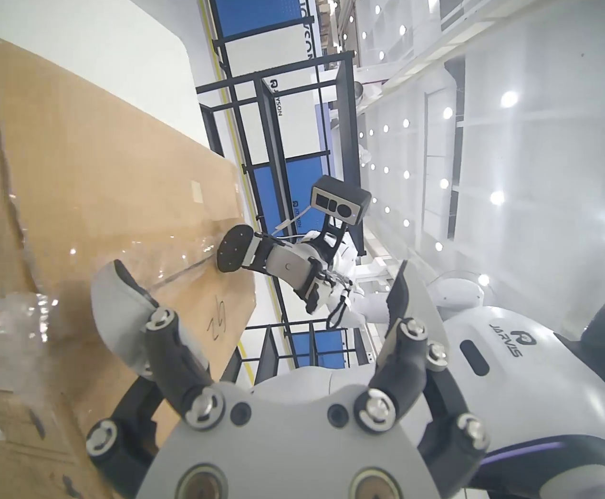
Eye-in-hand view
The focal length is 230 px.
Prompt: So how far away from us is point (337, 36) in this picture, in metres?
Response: 4.370

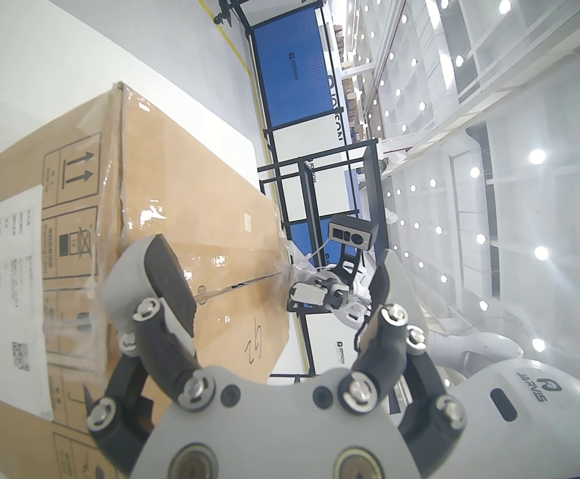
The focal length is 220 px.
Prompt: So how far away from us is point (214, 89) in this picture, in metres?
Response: 1.921

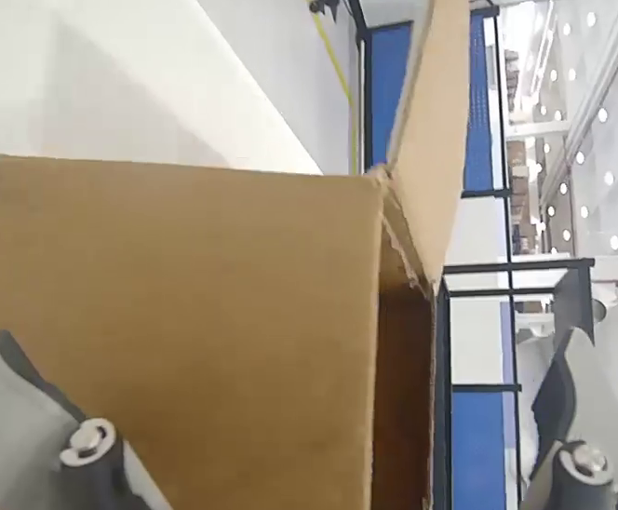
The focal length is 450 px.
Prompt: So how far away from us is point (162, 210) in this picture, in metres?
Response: 0.163

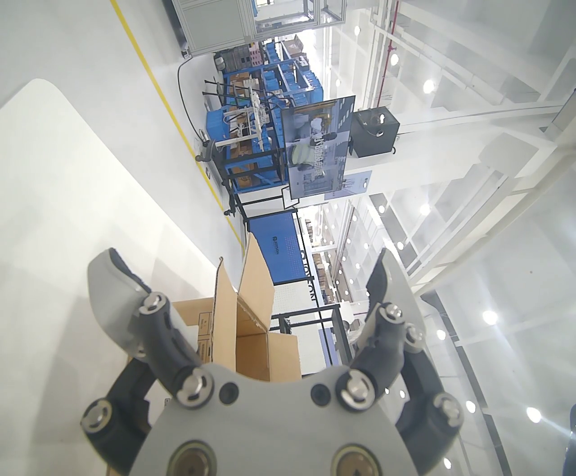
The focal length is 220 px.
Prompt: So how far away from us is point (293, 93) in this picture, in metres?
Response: 3.874

